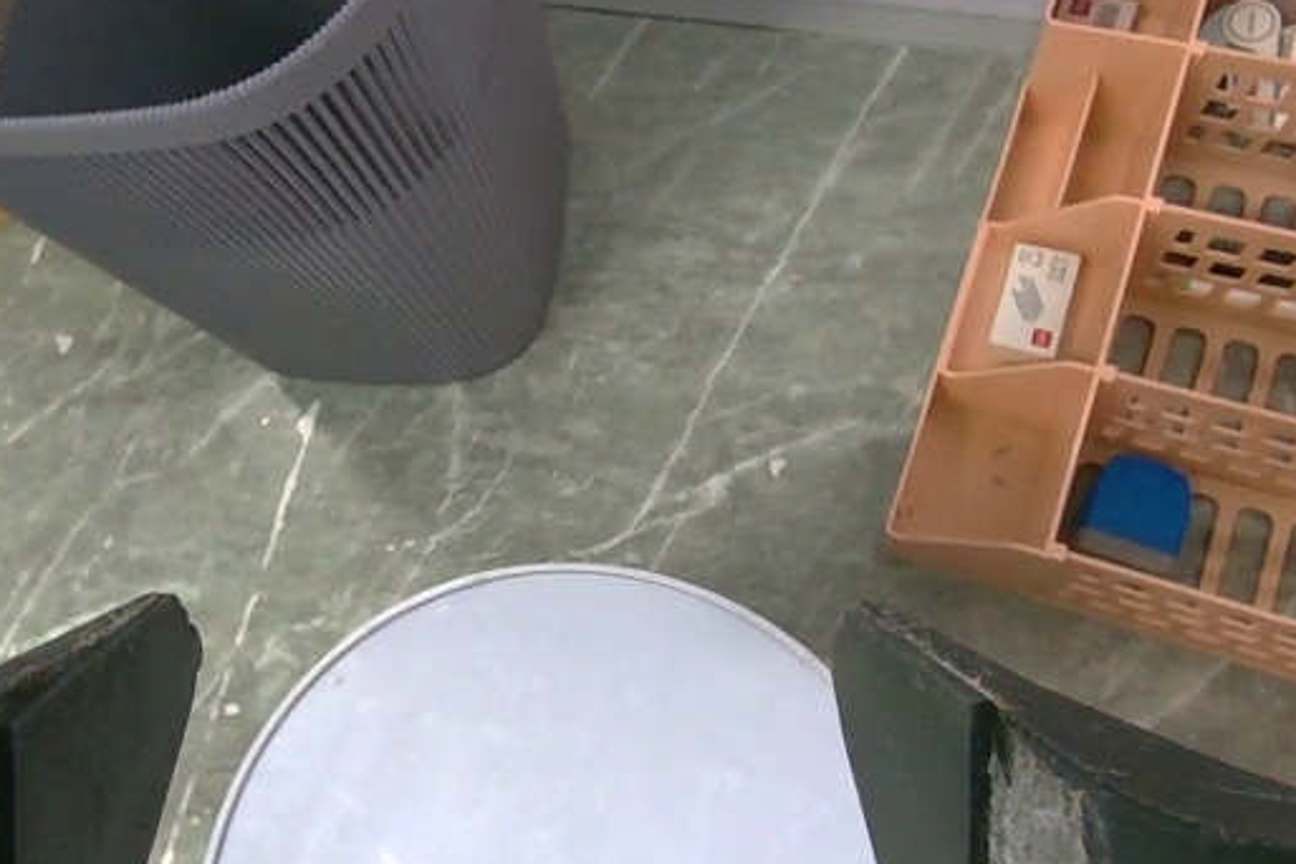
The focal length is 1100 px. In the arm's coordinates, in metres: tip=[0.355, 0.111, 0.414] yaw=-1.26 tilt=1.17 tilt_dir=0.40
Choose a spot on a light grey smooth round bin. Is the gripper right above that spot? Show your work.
Light grey smooth round bin: pixel (549, 845)
Where the gripper would land: (643, 711)
Gap right in the picture ~ -0.025 m
Gap up in the picture ~ -0.033 m
Picture right, in the arm's axes = (cos(yaw), sin(yaw)) = (cos(-1.26), sin(-1.26)) = (0.306, -0.952)
Picture up, in the arm's axes = (-sin(yaw), cos(yaw)) = (0.952, 0.306)
Move = gap right * picture right + gap up * picture up = -0.025 * (0.306, -0.952) + (-0.033) * (0.952, 0.306) = (-0.039, 0.014) m
Target = tip + move = (0.355, 0.111) + (-0.039, 0.014) = (0.316, 0.125) m
Length of the move = sqrt((-0.039)**2 + 0.014**2) = 0.041 m
Lined up (within 0.02 m)? 0.041 >= 0.02, so no
